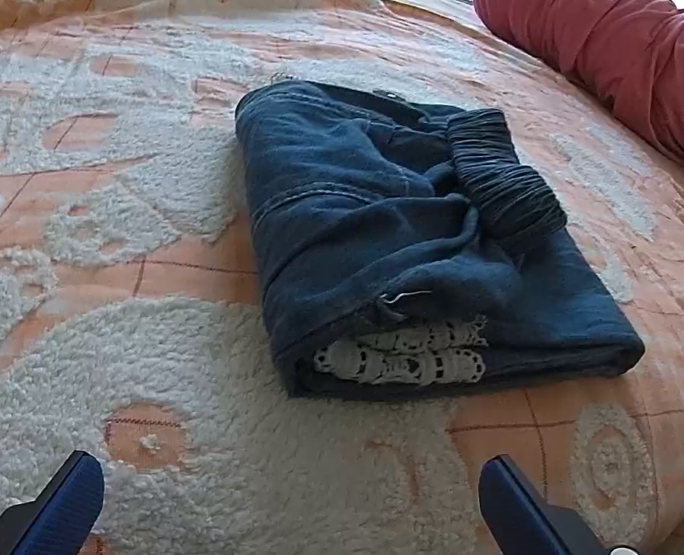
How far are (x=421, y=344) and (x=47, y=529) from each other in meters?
0.130

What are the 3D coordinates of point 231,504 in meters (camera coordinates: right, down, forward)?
(-0.032, 0.067, 0.124)

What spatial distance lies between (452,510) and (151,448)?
103 mm

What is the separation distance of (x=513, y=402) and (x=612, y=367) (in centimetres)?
6.7

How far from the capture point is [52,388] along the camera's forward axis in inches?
5.02

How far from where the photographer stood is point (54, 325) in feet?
0.478

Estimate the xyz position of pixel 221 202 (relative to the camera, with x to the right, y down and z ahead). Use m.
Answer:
(-0.060, -0.039, 0.227)

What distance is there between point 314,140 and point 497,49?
740mm

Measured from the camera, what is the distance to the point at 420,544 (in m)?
0.135

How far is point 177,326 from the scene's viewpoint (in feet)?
0.530

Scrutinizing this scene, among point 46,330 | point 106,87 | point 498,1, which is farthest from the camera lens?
point 498,1

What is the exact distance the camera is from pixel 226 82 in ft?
1.161

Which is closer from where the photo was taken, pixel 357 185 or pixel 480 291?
pixel 480 291

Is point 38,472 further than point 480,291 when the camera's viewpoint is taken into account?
No

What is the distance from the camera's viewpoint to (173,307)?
0.168 m

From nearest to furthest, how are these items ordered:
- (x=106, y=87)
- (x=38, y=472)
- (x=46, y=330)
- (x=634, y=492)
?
1. (x=38, y=472)
2. (x=46, y=330)
3. (x=634, y=492)
4. (x=106, y=87)

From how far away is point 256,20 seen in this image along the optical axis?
1.665ft

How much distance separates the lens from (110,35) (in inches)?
15.50

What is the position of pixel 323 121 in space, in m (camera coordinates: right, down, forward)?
(-0.008, -0.077, 0.222)

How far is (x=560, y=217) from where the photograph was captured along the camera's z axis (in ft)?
0.591

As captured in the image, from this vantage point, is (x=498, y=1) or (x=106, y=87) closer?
(x=106, y=87)

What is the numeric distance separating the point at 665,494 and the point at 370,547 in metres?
0.165

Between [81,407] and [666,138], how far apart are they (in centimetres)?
92.2
